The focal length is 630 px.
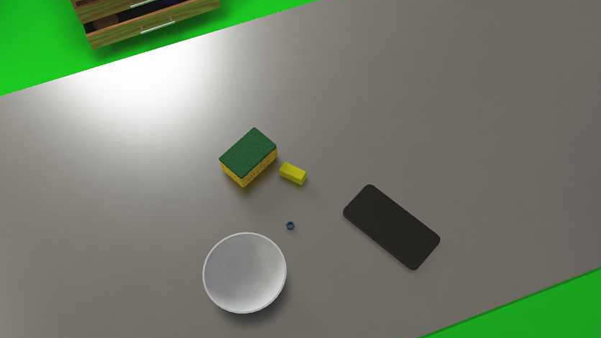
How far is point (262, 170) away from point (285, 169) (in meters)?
0.047

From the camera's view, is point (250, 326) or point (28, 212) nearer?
point (250, 326)

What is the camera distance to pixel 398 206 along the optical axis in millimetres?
1079

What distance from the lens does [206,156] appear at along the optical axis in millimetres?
1147

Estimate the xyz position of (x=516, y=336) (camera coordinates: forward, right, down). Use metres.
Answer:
(1.894, 0.650, 0.504)

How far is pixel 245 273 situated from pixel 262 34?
50.1cm

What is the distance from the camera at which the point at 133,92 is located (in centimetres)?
121.7

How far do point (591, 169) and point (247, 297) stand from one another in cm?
63.8

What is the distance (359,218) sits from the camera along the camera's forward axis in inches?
42.17

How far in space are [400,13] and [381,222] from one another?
0.465m

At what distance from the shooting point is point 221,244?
3.370 ft

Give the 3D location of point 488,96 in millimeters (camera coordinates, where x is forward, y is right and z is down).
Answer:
(1186, 354, -136)

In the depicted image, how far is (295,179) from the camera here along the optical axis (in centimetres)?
110.4

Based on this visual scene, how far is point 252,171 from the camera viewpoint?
3.596ft

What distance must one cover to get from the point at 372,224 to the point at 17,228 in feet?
2.006

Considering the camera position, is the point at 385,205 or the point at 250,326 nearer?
the point at 250,326

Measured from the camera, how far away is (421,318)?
99.7cm

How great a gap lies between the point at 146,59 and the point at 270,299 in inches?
21.97

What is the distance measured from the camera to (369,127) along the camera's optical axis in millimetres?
1163

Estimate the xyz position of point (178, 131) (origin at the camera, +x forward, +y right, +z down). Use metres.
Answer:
(1.173, -0.226, -0.069)
